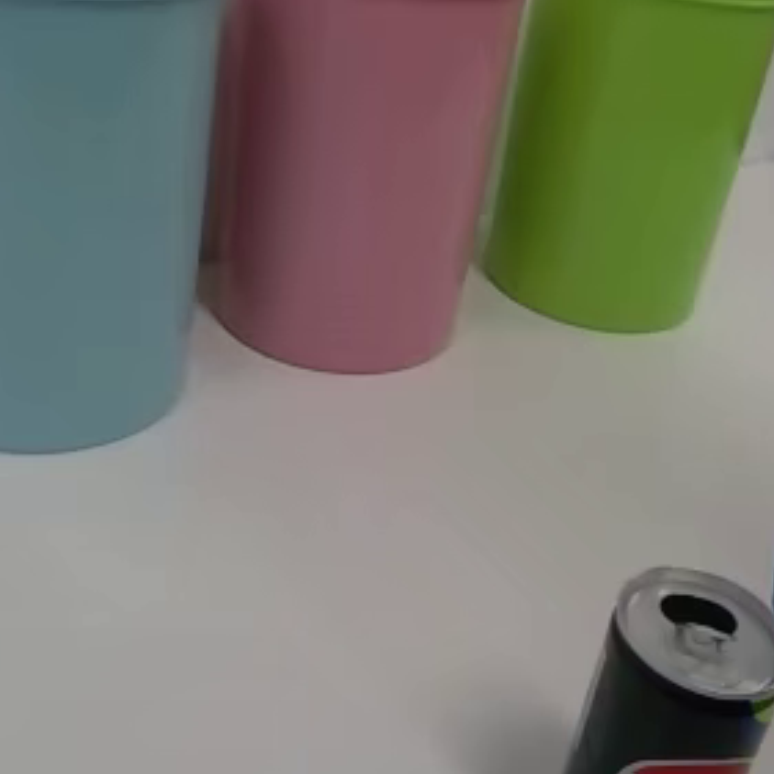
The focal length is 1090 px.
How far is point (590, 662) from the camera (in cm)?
44.4
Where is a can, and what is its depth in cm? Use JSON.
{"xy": [681, 695], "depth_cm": 30.2}
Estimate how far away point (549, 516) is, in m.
0.528
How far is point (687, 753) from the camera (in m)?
0.309
